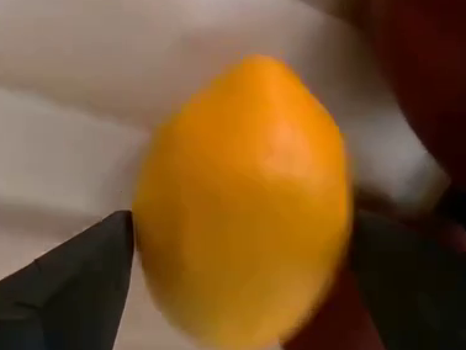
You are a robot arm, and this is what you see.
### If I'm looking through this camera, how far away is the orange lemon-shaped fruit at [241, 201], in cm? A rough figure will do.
Close to 9 cm.

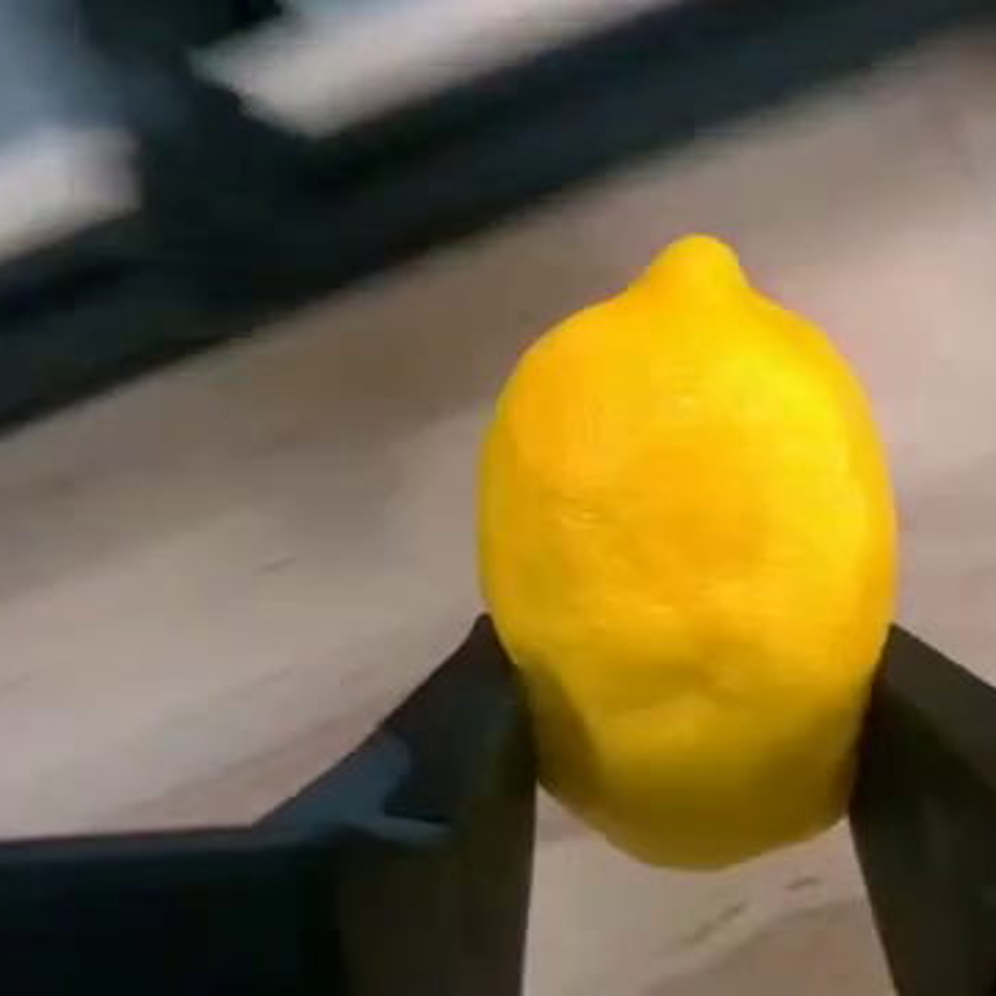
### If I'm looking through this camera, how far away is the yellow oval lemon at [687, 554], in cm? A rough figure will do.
Close to 8 cm.

